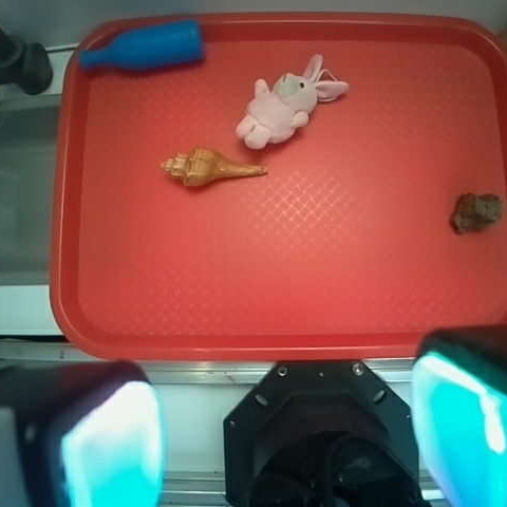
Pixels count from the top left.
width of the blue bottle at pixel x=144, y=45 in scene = 3 cm
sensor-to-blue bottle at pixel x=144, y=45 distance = 29 cm
